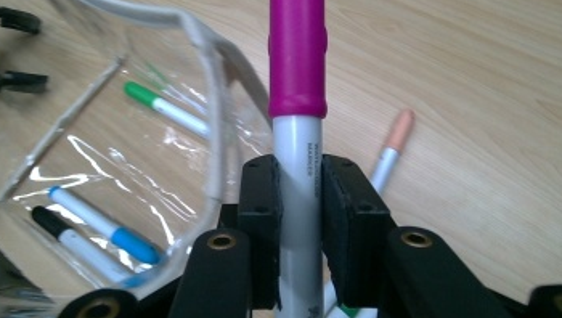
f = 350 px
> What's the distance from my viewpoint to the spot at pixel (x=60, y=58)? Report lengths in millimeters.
407 mm, roughly.
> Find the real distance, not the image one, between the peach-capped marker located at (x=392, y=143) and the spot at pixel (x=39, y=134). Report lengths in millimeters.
Straight line: 368 mm.
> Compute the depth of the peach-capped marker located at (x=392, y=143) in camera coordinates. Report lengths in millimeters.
The peach-capped marker located at (x=392, y=143) sits about 319 mm away.
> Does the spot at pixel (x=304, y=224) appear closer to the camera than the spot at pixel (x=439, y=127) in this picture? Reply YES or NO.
YES
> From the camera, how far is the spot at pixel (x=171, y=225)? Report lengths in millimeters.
319 mm.
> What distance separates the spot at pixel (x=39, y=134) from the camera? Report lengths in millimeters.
Roughly 368 mm from the viewpoint.
